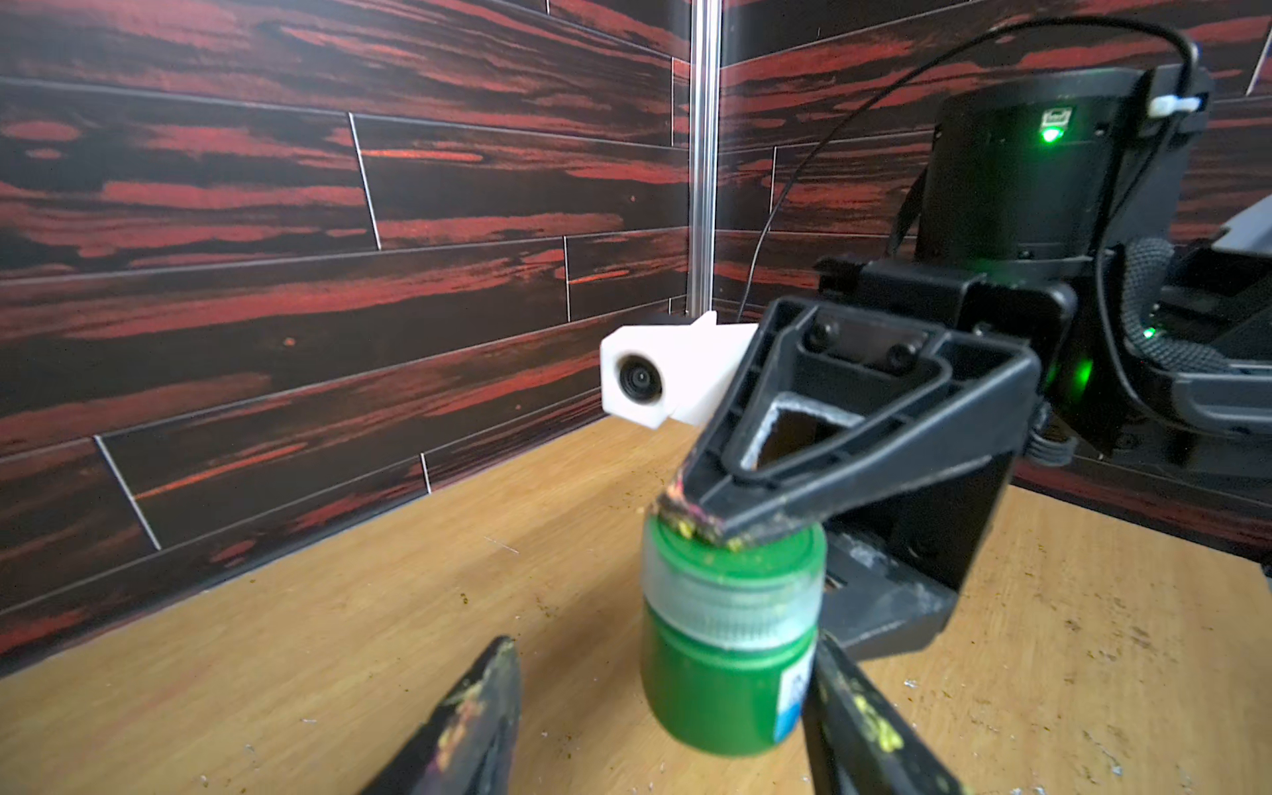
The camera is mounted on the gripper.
Question: If the green-topped lid @ (730, 570) had to go to where the paint jar @ (723, 674) is, what would the move be in the camera's left/right, up/down and forward/back directions? I need it in millimetres. Count right and down and forward as positive.
Answer: [-1, 18, 2]

Question: Looking at the gripper camera image, is the paint jar narrower than 60 millimetres?
Answer: Yes

